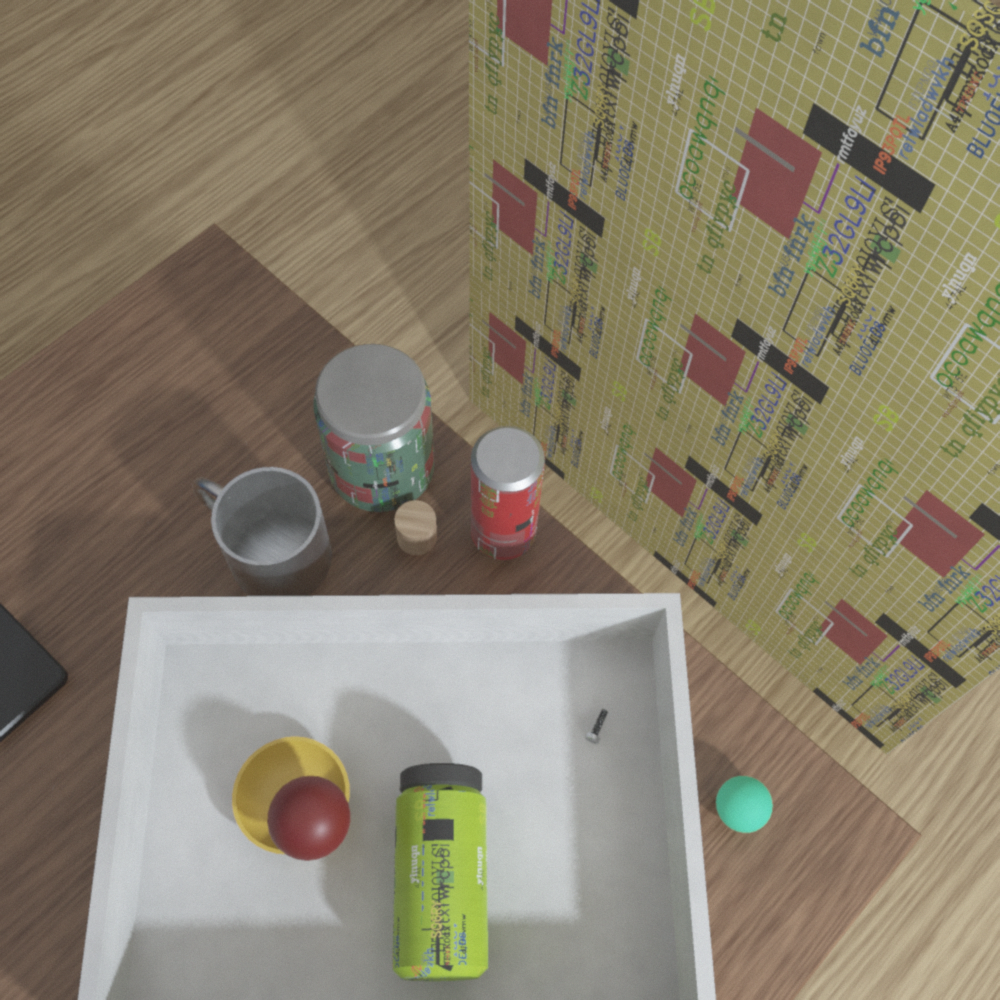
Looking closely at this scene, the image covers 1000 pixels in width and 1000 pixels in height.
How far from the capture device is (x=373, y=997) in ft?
2.664

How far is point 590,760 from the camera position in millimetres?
886

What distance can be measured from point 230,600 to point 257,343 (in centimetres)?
28.0

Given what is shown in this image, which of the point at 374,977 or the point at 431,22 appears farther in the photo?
the point at 431,22

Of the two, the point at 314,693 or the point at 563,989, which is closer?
the point at 563,989

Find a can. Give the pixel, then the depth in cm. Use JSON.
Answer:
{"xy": [505, 491], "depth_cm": 84.1}

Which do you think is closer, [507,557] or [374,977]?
[374,977]

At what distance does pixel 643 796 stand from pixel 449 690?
0.542ft

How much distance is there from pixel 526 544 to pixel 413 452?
0.119m

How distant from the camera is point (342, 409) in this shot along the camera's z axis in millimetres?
871

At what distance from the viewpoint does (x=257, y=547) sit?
954 millimetres

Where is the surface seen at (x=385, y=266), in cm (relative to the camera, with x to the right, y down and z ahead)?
(-19.4, -39.5, 200.6)

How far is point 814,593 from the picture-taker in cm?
149.8

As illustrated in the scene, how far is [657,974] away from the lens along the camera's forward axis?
82.2cm

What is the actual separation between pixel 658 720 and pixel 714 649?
0.846 meters

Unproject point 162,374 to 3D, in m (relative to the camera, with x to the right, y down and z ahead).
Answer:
(-0.292, -0.109, 1.027)

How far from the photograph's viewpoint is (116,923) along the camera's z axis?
78.6cm

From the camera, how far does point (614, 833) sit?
2.833 ft
